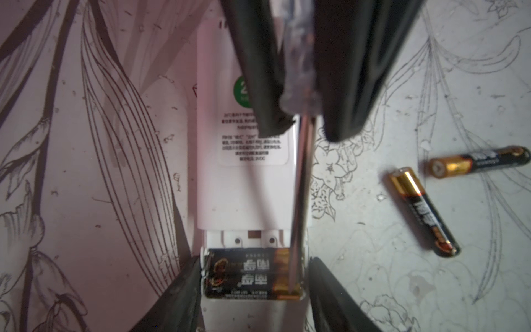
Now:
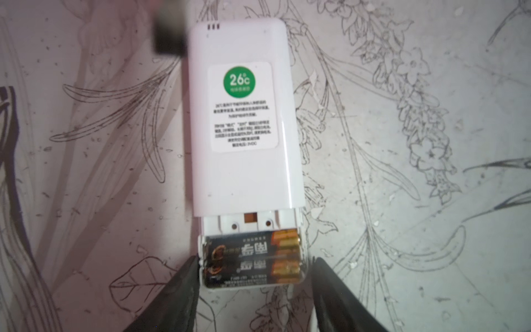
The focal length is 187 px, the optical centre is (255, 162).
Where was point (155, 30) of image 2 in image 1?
out of view
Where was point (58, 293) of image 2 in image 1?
[146, 94]
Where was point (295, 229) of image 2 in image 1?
moved
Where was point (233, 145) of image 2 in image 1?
moved
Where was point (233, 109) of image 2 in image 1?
moved
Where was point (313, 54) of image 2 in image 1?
out of view
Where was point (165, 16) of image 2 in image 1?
out of view
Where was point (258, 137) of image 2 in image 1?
moved
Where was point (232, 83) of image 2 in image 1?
moved
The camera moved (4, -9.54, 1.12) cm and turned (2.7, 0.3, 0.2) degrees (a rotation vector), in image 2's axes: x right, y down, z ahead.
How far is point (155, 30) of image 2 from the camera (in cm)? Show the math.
In image 1: out of view, so can't triangulate
Estimated depth ≈ 11.8 cm
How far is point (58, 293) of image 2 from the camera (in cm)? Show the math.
In image 1: (146, 94)
Lens distortion: small, but non-square pixels can throw off triangulation
Estimated depth ≈ 9.8 cm
